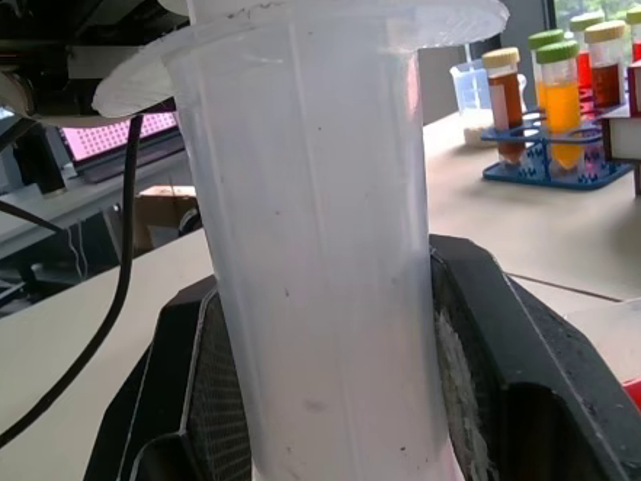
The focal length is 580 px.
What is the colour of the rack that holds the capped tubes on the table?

The rack is blue.

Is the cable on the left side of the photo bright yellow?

No, the cable on the left side is black.

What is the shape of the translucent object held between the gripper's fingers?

Roughly cylindrical, with a wide flange

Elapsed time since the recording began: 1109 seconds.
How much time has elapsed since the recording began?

1109 seconds

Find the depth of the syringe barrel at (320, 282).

76 mm.

